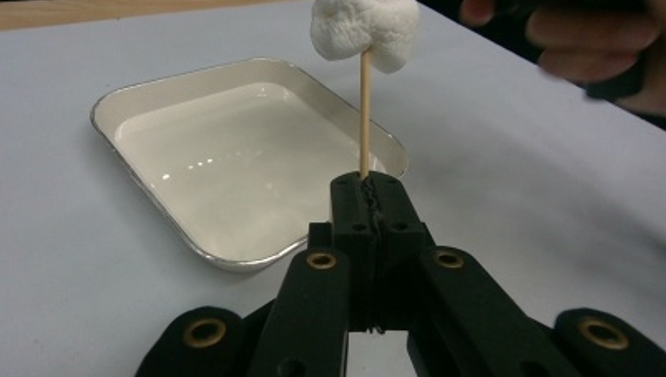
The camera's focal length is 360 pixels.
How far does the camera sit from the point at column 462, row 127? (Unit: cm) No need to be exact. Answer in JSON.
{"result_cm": 32}
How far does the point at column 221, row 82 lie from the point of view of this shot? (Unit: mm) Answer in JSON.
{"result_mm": 265}
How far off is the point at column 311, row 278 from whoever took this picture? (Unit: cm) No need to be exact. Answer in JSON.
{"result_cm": 7}
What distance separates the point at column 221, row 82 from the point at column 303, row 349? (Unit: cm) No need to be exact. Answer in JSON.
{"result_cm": 25}
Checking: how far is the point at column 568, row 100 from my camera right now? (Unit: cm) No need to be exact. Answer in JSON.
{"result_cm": 41}
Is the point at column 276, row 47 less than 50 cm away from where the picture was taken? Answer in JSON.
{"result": true}
